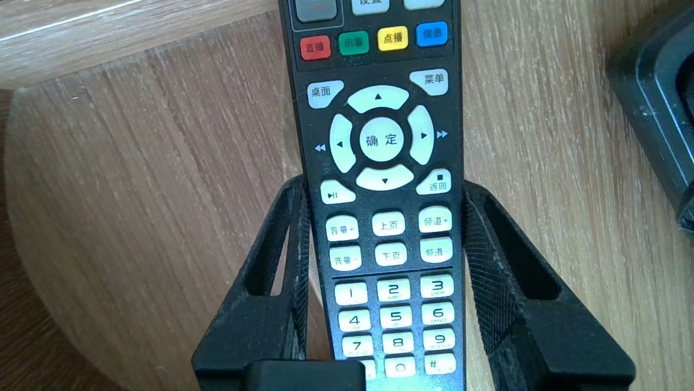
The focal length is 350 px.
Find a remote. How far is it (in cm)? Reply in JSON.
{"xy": [374, 48], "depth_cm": 10.0}
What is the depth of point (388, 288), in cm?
11.8
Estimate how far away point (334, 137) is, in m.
0.106
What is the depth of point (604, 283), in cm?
16.3
